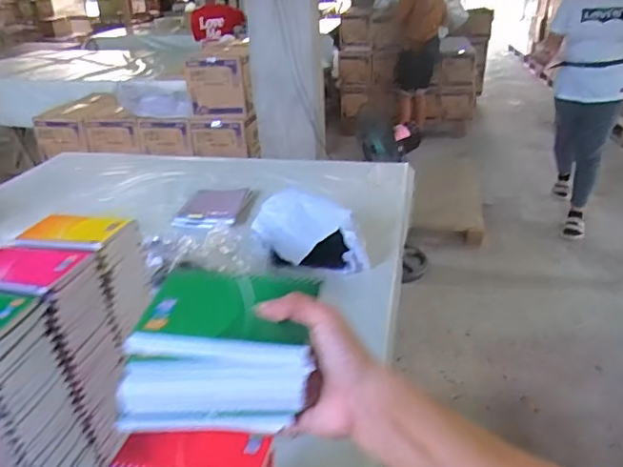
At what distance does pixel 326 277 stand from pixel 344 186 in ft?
1.524

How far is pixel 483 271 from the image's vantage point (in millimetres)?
2328

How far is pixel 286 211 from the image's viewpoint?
1115 mm

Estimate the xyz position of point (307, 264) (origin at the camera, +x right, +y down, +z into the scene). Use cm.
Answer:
(-0.9, 6.3, 108.2)

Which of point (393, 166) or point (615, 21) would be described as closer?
point (393, 166)

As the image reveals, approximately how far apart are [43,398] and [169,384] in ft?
0.928

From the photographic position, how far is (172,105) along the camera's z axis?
102.97 inches

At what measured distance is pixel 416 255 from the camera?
8.386ft

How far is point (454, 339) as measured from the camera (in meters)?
2.006

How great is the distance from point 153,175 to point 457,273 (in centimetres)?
141.9

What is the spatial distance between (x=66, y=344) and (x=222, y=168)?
42.94 inches

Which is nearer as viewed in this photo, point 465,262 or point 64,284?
point 64,284

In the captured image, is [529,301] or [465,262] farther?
[465,262]

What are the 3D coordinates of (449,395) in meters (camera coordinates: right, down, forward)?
(0.468, 0.549, 1.799)

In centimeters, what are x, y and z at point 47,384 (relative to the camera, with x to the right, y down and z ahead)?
(-29.3, 16.7, 58.6)

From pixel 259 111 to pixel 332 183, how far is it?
0.799m

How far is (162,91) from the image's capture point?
2624mm

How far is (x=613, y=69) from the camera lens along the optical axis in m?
2.453

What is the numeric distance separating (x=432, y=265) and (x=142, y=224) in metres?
1.489

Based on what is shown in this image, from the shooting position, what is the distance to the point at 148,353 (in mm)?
376

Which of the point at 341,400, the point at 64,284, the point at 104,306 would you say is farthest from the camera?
the point at 104,306

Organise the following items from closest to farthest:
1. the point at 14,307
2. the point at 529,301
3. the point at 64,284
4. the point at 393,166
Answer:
the point at 14,307
the point at 64,284
the point at 393,166
the point at 529,301

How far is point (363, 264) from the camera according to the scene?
3.514ft
